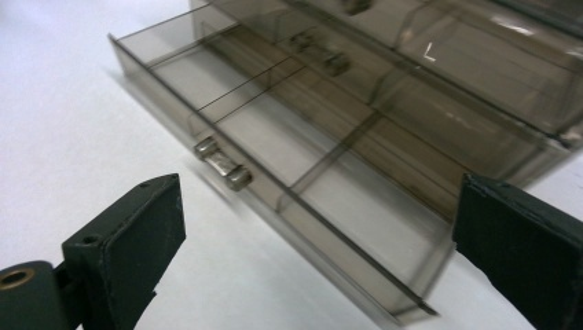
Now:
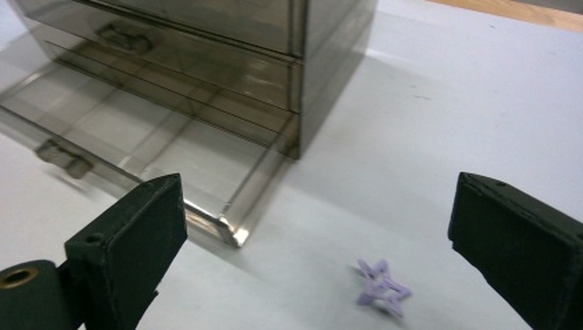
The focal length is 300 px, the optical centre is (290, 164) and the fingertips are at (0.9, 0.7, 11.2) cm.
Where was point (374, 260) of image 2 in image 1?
out of view
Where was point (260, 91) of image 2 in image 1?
[460, 151]
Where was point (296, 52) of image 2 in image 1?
[564, 136]
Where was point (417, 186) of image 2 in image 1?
out of view
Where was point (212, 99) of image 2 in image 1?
[375, 134]
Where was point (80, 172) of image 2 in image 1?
[242, 185]
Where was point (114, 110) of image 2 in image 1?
[260, 116]
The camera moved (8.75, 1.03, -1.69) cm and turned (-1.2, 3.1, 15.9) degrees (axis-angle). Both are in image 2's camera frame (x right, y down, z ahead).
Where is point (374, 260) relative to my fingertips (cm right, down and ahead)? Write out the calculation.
Match in image 1: out of view, so can't triangulate
Depth ≈ 15.0 cm
Right of the camera = (x − centre x) × depth ÷ focal length = (374 − 290) × 15.0 ÷ 300 = 4.2 cm
Down from the camera = (y − centre y) × depth ÷ focal length = (260 − 164) × 15.0 ÷ 300 = 4.8 cm
From the fingertips = (right, down, depth) − fingertips = (4.2, 4.8, 15.0) − (0.9, 0.7, 11.2) = (3.3, 4.1, 3.8) cm
Would closing now pinch that exact spot? no
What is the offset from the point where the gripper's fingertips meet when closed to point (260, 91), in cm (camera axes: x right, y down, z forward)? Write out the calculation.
Match in image 1: (460, 151)
Lens distortion: small
Without the rotation = (460, 151) rotated by (1.2, -3.1, -15.9) degrees = (429, 102)
Shift in x = 429 − 260 = 169 px
Pixels from centre = 429 − 290 = 139 px
Depth = (focal length × move right − pixels from centre × move ahead) ÷ shift = (300 × 8.75 − 139 × (-1.69)) ÷ 169 = (2625 − (-234.91)) ÷ 169 = 2859.91 ÷ 169 = 16.9 cm
Right of the camera = (x − centre x) × depth ÷ focal length = (260 − 290) × 16.9 ÷ 300 = -1.7 cm
Down from the camera = (y − centre y) × depth ÷ focal length = (91 − 164) × 16.9 ÷ 300 = -4.1 cm
From the fingertips = (right, down, depth) − fingertips = (-1.7, -4.1, 16.9) − (0.9, 0.7, 11.2) = (-2.6, -4.8, 5.7) cm
Would closing now pinch that exact spot? no
